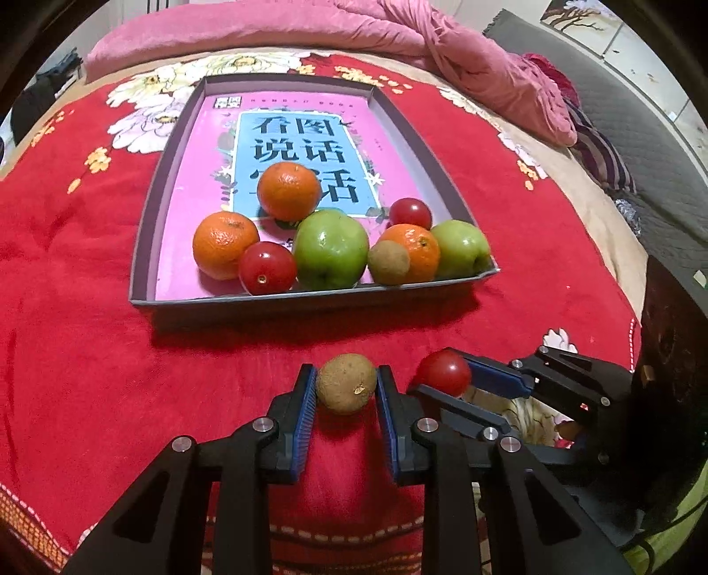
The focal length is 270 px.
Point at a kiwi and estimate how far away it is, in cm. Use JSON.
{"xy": [346, 384], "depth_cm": 10.6}
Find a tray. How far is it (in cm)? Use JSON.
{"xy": [146, 230], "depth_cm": 12.2}
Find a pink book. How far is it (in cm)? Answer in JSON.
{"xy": [199, 168], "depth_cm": 17.9}
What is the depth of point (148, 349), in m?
0.121
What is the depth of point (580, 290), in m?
0.246
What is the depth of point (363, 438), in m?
0.137
